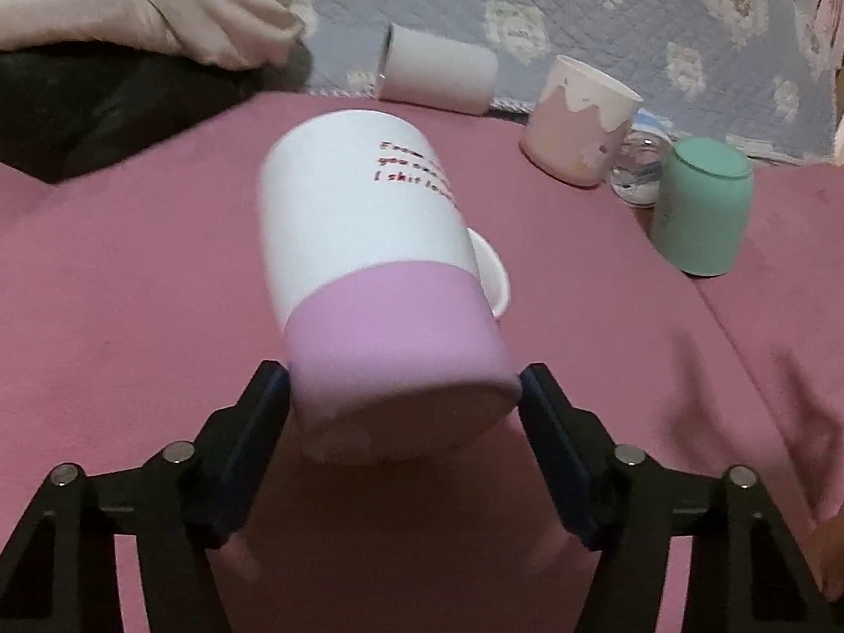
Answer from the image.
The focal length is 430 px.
1. Which should a helper touch first if told to work through the objects from right to left in this photo, the cup or the green mug?
the green mug
2. Would the cup have to move leftward in the image to sit directly above or below the green mug?
no
3. In a camera frame with z pointing forward, is the z-offset from the cup to the green mug positive or negative?
positive
4. If a horizontal line swept down the image from its top edge, which would it touch first, the green mug or the cup?
the green mug
5. If depth keying removed only the more distant of the green mug and the cup, would the cup stay in the picture?
yes
